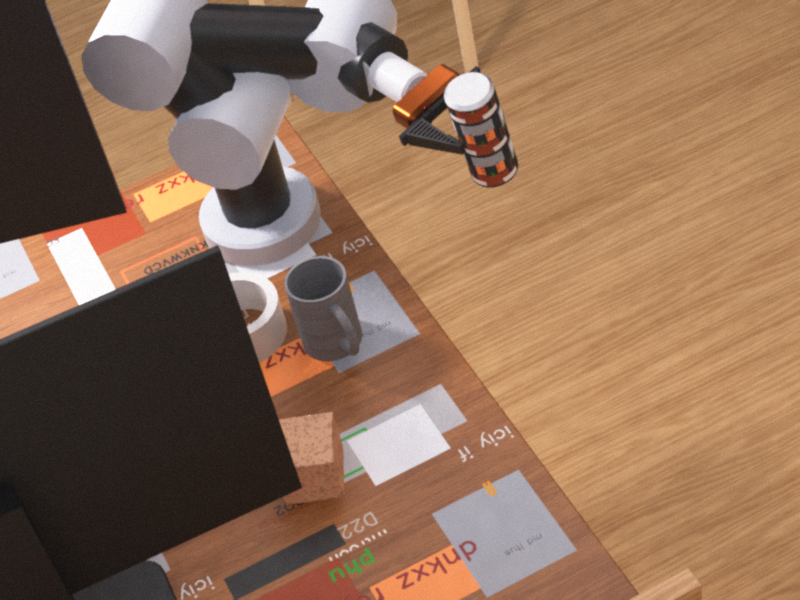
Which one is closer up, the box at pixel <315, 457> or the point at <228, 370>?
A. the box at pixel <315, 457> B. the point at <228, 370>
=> B
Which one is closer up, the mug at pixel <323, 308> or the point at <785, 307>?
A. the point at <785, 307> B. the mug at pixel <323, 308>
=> B
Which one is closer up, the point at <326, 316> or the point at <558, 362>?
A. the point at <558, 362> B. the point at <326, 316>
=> B
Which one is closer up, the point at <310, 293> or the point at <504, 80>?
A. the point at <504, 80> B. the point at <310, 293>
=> B
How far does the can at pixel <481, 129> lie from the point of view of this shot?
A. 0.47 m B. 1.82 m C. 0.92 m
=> B
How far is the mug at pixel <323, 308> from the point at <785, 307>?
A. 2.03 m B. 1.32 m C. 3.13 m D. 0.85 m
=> B
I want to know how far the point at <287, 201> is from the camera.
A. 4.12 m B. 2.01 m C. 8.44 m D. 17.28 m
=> B
